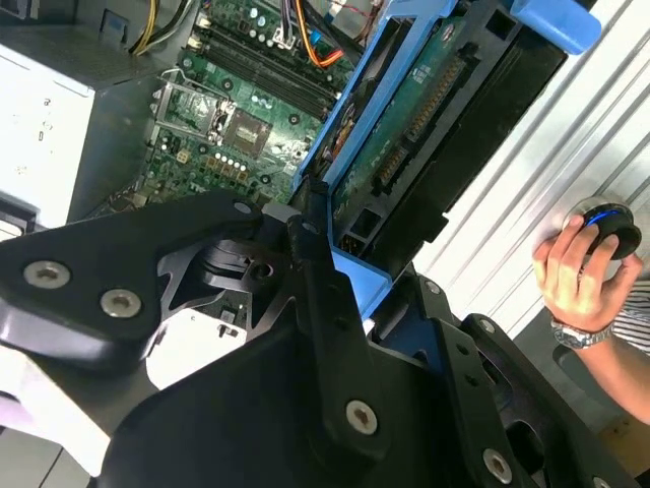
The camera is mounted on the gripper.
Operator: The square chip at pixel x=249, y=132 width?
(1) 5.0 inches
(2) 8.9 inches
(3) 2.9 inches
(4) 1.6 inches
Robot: 4
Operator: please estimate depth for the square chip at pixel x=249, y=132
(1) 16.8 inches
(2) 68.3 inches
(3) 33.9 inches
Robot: 1
